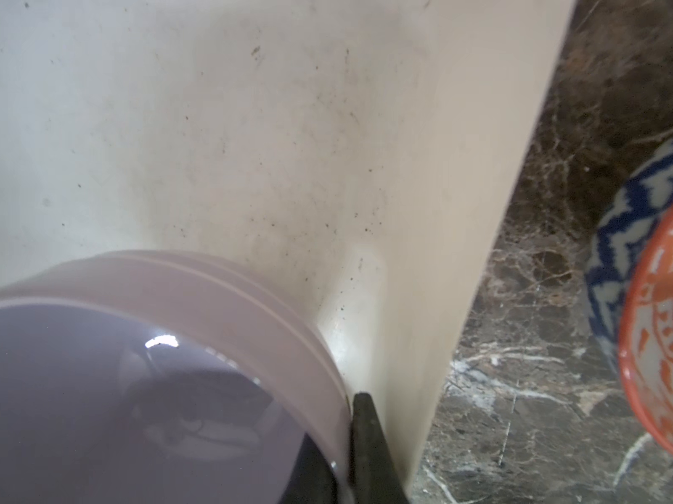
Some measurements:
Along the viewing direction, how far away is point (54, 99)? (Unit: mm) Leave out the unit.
128
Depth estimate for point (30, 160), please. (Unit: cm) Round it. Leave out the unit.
14
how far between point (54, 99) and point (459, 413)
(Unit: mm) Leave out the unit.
246
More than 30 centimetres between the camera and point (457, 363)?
No.
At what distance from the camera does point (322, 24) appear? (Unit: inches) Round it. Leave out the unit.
4
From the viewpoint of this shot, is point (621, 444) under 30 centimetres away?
Yes.
